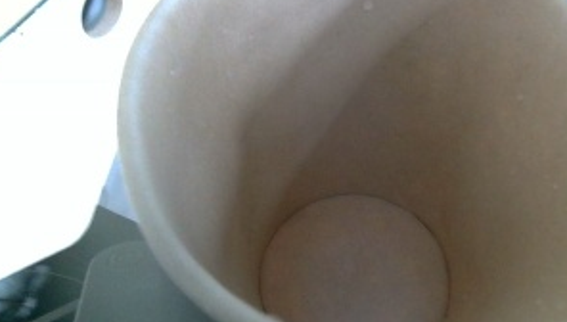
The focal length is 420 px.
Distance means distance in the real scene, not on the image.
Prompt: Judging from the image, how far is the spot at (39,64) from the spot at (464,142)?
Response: 31.9 cm

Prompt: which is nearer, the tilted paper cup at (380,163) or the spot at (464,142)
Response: the spot at (464,142)

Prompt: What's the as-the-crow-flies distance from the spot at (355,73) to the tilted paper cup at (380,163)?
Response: 3.9 cm

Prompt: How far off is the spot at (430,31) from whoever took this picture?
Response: 9.3 cm

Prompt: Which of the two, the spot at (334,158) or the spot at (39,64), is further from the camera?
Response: the spot at (39,64)

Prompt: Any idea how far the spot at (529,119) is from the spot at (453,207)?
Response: 4.2 cm

